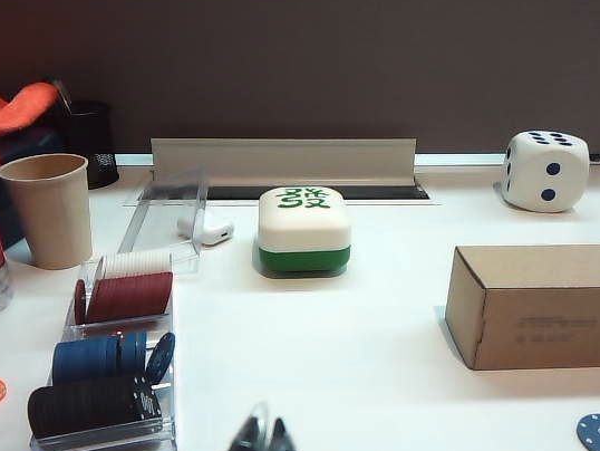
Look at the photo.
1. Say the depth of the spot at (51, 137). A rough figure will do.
The depth is 23 in.
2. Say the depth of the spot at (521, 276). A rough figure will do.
The depth is 14 in.
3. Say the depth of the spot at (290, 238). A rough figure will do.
The depth is 18 in.
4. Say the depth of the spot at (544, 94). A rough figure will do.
The depth is 29 in.
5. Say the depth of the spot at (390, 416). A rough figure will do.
The depth is 13 in.
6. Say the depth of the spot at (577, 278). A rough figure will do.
The depth is 13 in.
